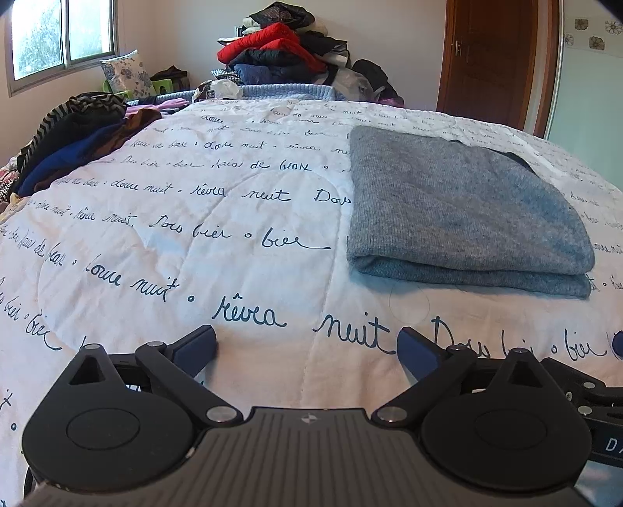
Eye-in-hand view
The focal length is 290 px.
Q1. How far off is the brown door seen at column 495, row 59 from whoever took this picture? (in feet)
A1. 5.3 feet.

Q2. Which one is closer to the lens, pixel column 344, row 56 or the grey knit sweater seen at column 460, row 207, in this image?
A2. The grey knit sweater seen at column 460, row 207.

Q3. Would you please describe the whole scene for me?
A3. A black two-fingered gripper is held over a bed covered with a white sheet printed with blue handwritten-style words. A folded grey knit item lies on the right side of the bed, and heaps of clothes are piled at the far end and along the left. A window, pale walls and a brown door can be seen in the background.

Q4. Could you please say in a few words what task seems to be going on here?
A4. Folding and sorting clothes, it seems.

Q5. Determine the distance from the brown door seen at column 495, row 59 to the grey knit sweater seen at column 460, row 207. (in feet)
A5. 8.8 feet.

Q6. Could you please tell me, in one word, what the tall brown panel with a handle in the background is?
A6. Door

